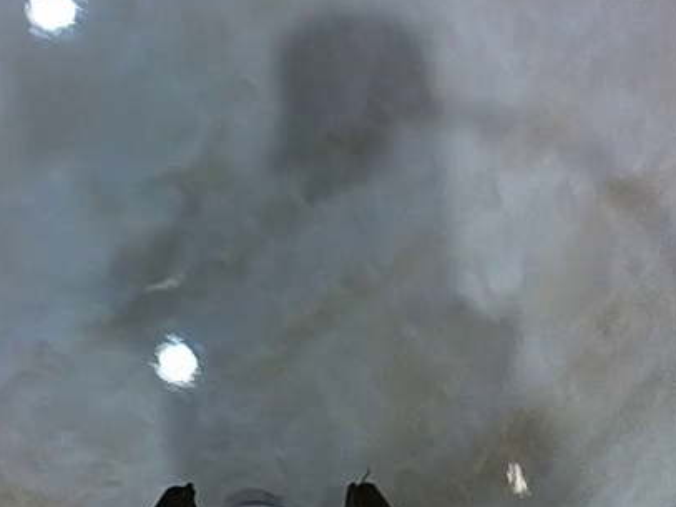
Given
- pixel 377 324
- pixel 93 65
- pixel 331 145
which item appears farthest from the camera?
pixel 377 324

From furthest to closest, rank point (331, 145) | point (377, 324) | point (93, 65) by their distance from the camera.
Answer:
1. point (377, 324)
2. point (331, 145)
3. point (93, 65)

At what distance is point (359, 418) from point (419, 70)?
0.11 m

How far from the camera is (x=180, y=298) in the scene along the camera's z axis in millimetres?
152

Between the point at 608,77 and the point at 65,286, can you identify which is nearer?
the point at 65,286

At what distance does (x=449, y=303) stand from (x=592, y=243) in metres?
0.06

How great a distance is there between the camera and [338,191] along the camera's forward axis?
15.3 cm

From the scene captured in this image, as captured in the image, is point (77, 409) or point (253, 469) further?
point (253, 469)

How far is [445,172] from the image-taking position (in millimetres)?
159

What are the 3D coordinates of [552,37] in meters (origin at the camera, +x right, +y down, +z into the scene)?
(0.066, -0.063, 0.154)

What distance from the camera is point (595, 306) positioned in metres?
0.19

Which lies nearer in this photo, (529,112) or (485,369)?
(529,112)

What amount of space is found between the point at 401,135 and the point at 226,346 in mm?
77

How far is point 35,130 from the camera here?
0.13 meters

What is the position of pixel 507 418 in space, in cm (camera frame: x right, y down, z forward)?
(6.4, 6.1, 19.9)

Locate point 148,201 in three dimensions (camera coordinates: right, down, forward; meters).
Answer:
(-0.049, -0.013, 0.141)

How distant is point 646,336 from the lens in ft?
0.68

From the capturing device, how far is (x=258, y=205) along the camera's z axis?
0.488 feet

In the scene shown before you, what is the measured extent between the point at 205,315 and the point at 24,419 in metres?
0.07

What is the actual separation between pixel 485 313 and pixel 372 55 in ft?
0.29

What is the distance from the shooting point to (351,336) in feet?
0.56

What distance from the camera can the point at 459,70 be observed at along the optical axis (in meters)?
0.15
